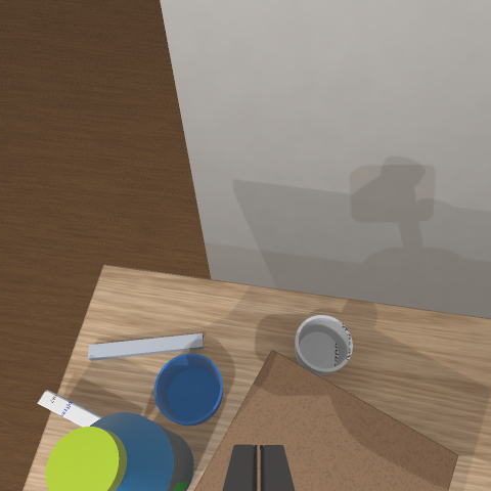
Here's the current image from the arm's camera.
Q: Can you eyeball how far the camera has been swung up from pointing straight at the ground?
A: Around 29°.
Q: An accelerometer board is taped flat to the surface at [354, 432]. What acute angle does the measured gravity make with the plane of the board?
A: Around 90°.
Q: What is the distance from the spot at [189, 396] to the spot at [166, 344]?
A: Around 49 millimetres.
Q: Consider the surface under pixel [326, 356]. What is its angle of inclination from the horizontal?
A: Around 0°.
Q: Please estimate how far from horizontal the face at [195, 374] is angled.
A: Around 0°.
